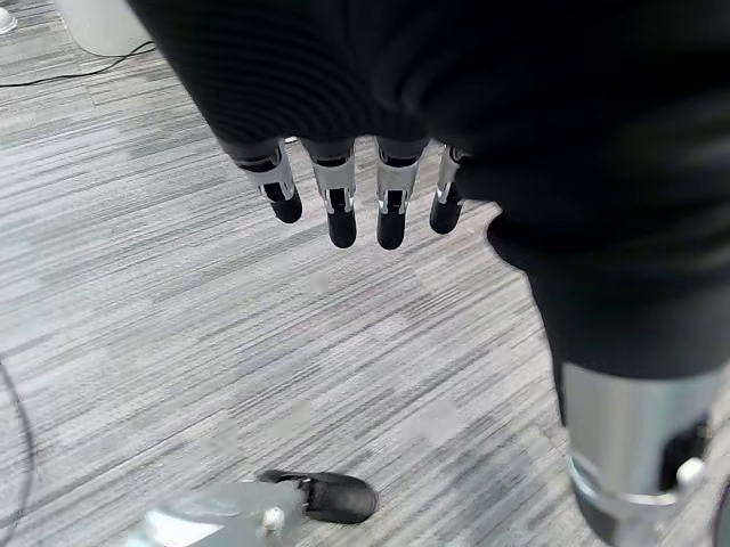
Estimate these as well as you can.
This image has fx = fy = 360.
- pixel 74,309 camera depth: 60.0 centimeters
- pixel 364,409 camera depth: 57.3 centimeters
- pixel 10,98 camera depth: 81.1 centimeters
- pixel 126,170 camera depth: 74.9 centimeters
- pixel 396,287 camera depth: 68.5 centimeters
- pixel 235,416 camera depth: 54.9 centimeters
